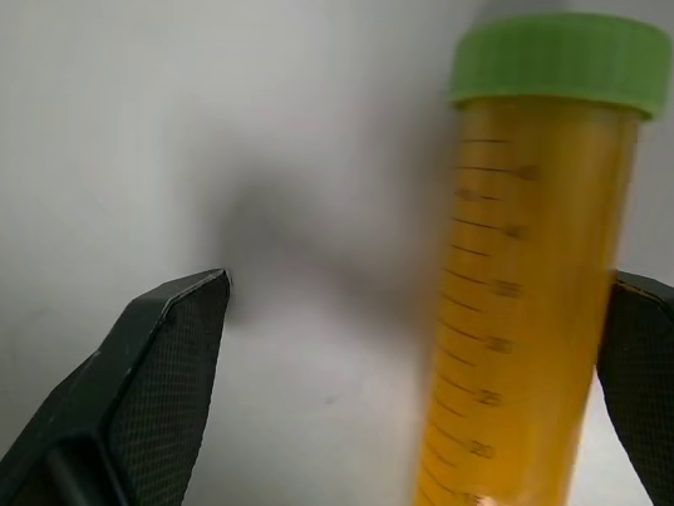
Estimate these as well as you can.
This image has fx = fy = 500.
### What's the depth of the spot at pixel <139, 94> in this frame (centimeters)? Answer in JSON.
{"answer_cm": 10.1}

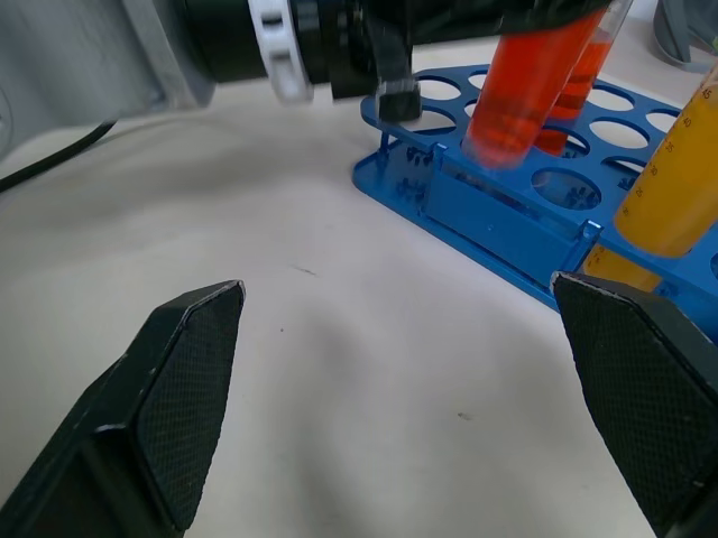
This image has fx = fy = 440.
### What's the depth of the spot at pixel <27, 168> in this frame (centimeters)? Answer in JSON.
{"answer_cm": 21.8}

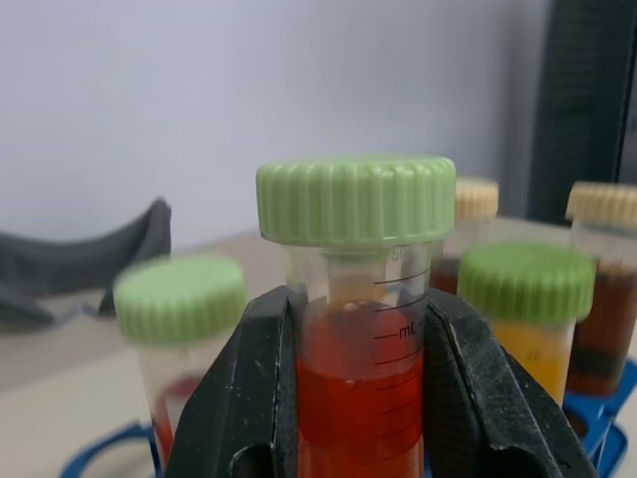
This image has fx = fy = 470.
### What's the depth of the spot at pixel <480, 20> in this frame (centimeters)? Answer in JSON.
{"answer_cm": 82.2}

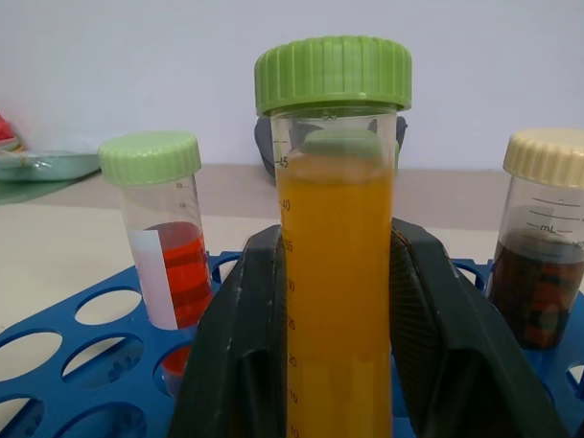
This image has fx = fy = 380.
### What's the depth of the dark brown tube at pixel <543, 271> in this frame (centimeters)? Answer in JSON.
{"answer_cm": 12.6}

